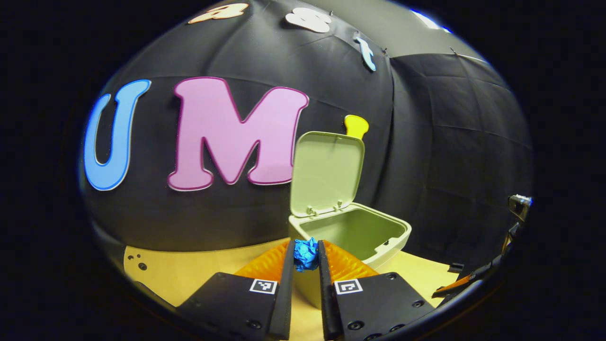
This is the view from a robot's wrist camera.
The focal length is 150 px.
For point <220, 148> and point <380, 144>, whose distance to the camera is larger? Looks like point <380, 144>.
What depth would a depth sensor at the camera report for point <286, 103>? It's roughly 37.9 cm from the lens.
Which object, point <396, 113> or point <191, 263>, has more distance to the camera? Point <396, 113> is further away.
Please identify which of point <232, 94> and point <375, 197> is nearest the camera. Point <232, 94> is in front.
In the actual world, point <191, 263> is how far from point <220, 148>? 47.9 cm or so.
